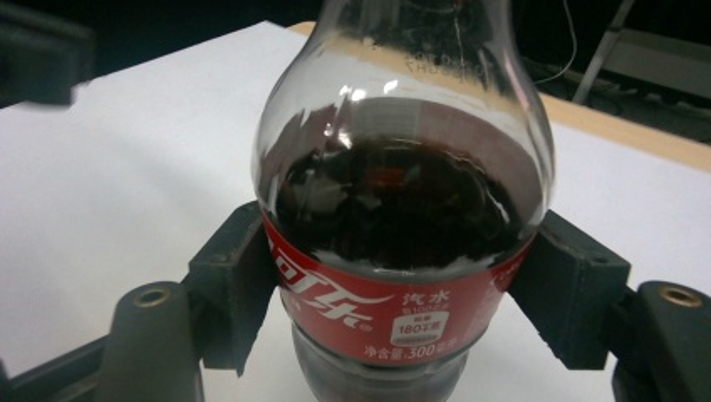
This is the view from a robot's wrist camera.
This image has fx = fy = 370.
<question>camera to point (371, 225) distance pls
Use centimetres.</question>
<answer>Around 6.1 centimetres.</answer>
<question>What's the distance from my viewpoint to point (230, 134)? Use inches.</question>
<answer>Around 13.5 inches.</answer>
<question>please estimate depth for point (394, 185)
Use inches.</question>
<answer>Around 2.4 inches.</answer>
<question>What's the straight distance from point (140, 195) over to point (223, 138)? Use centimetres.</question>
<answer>Around 9.0 centimetres.</answer>
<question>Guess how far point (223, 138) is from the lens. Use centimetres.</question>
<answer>Around 33.9 centimetres.</answer>
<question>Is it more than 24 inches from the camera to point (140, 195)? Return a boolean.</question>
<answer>False</answer>
